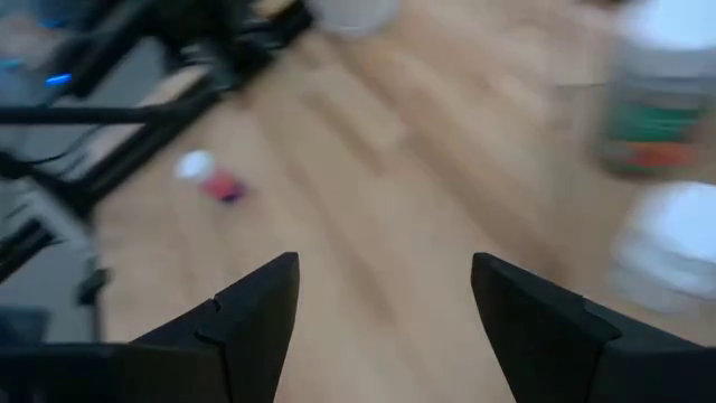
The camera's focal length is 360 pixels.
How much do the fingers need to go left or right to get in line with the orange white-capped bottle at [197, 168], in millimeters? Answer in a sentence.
The left/right gap between the gripper fingers and the orange white-capped bottle at [197, 168] measures 195 millimeters to the left.
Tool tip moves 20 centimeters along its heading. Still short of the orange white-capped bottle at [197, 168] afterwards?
Yes.
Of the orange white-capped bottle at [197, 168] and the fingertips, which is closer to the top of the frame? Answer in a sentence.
The orange white-capped bottle at [197, 168] is closer to the top edge than the fingertips.
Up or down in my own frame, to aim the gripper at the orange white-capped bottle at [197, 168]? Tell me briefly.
It's down.
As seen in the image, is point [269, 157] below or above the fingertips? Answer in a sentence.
Point [269, 157] appears above the fingertips in the image.
